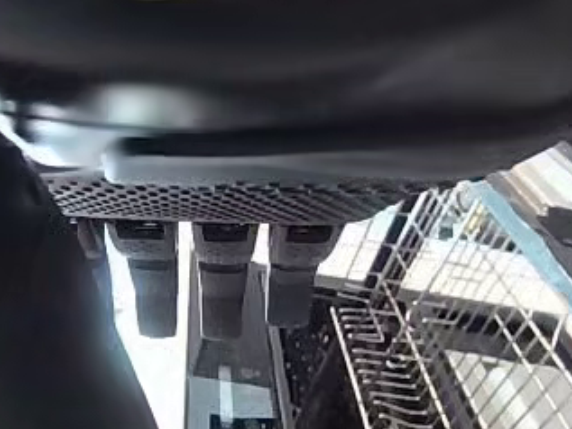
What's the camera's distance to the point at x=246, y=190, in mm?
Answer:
90 mm from the camera.
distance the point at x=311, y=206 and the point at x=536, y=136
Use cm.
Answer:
I'd say 4.3 cm.
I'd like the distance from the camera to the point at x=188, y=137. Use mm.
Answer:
Its depth is about 63 mm.
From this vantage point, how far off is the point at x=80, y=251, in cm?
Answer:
Depth: 6.6 cm.
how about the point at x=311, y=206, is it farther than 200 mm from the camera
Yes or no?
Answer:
no
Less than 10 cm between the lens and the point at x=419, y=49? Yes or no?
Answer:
yes
